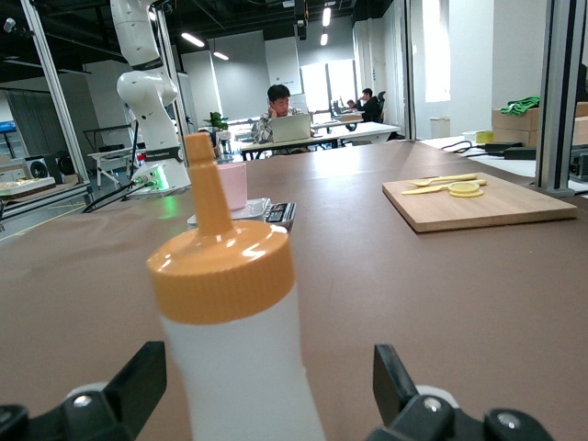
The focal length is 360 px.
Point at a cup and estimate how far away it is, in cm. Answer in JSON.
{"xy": [233, 174], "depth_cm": 66.4}
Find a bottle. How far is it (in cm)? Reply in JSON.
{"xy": [223, 279], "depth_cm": 10.9}
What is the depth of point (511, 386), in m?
0.25
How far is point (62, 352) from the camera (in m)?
0.36
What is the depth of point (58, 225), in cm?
92.9
